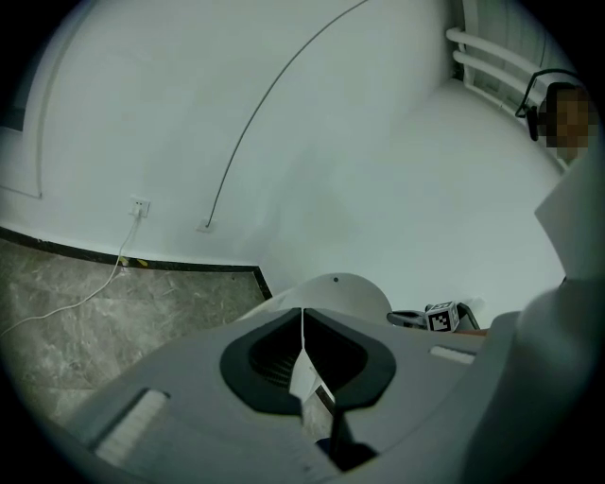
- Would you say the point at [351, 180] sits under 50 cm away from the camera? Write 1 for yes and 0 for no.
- 0
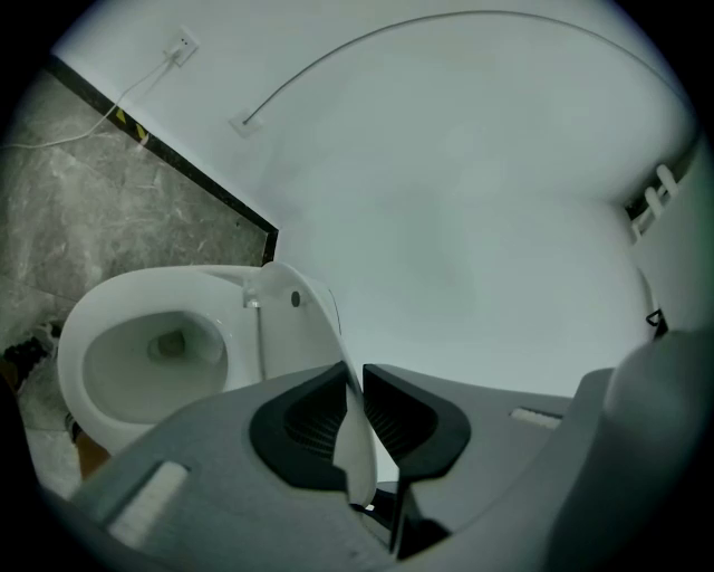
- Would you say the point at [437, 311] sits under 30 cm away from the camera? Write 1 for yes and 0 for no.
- 0
